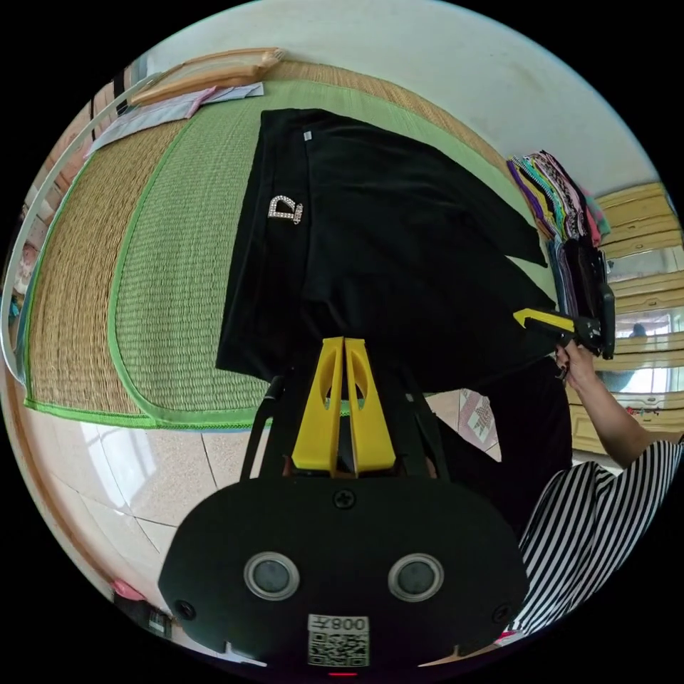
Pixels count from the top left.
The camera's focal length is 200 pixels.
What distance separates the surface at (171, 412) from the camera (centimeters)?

15.1 centimetres.

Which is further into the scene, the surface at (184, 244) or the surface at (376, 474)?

The surface at (184, 244).

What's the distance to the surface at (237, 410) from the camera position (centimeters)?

17.5 centimetres.

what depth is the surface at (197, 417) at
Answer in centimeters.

16.2 centimetres.

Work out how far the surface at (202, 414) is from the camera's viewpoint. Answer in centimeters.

16.4 centimetres.

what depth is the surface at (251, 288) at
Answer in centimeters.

17.7 centimetres.

